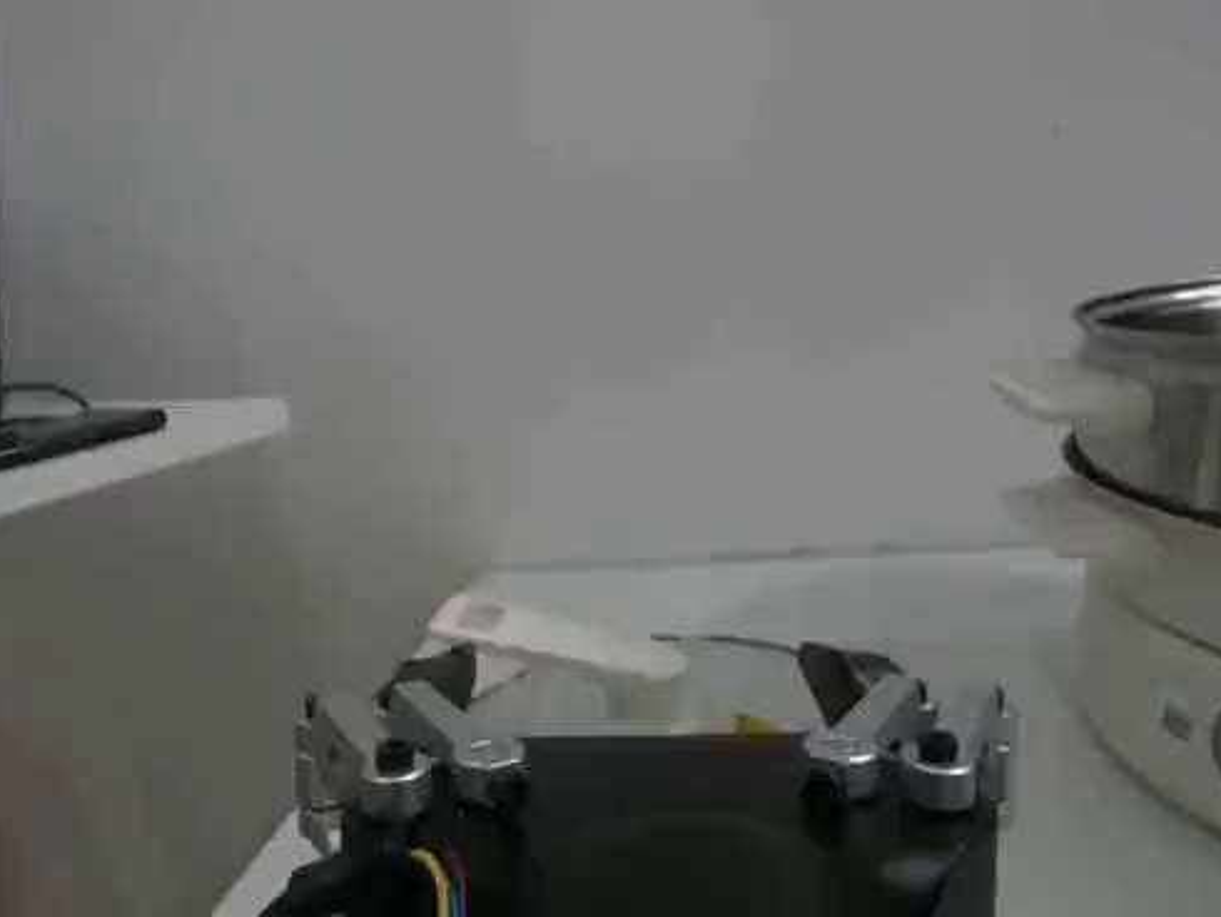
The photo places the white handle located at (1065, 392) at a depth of 14 in.
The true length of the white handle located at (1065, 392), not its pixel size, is 3 in.
